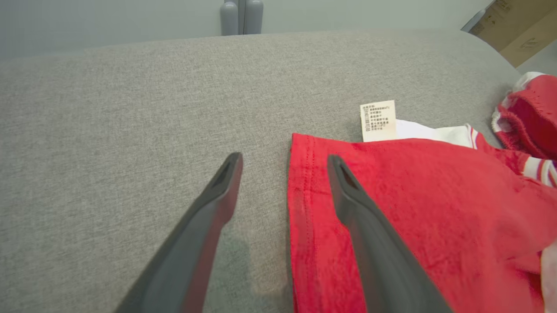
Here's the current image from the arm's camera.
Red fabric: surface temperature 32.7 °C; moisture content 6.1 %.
Query: camera distance: the surface at (179, 156) less than the surface at (347, 34)? True or false?
Result: true
Query: How far away from the viewer does the point seen at (300, 209) sit, in mm? No need to be exact. Write numbers in words.
Result: one hundred thirty-eight millimetres
Query: Which one is closer up, the surface at (367, 73) or the surface at (232, 22)?
Result: the surface at (367, 73)
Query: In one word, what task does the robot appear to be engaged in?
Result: Folding
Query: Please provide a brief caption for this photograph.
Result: Gripper above red fabric on a grey surface
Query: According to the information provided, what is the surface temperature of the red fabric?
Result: 32.7 °C
Query: Estimate, in the real 3D scene, the distance from the point seen at (300, 209) to the surface at (347, 34). Answer in mm. No need to be exact. Write numbers in words.
Result: two hundred thirty-four millimetres
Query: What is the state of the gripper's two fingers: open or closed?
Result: Open
